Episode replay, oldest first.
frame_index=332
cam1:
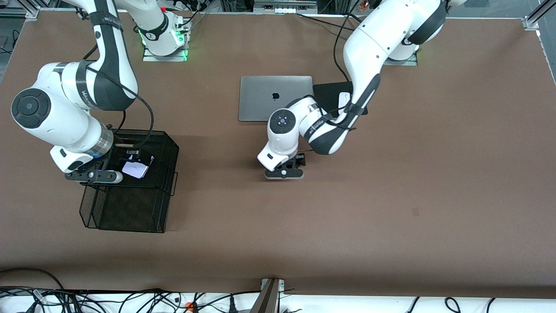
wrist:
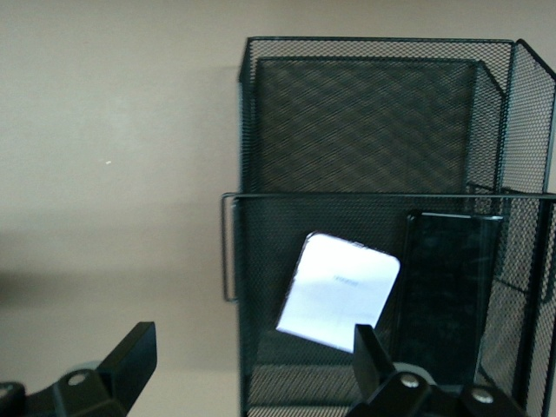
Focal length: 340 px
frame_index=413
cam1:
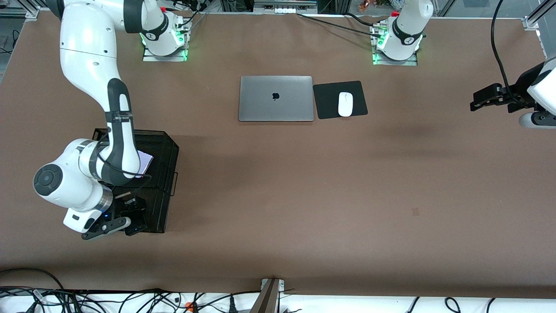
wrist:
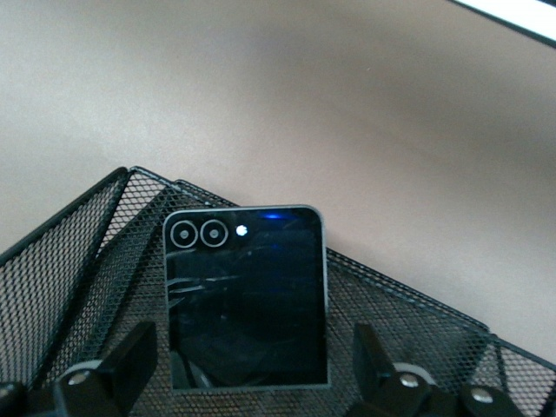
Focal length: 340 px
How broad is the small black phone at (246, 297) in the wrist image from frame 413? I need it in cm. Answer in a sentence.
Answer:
The width of the small black phone at (246, 297) in the wrist image from frame 413 is 7.1 cm.
